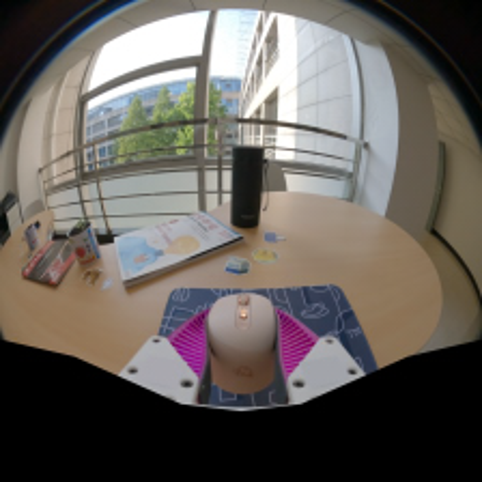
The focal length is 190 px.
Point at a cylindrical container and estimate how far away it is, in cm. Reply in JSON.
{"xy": [248, 162], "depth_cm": 42.5}
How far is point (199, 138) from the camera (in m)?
1.411
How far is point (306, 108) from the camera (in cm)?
224.5
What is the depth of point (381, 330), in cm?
22.9
